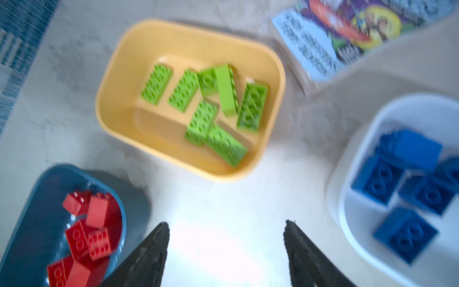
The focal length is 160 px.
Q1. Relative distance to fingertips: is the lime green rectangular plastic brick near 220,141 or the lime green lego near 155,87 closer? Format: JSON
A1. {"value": "lime green rectangular plastic brick"}

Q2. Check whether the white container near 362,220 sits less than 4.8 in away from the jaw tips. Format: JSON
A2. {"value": false}

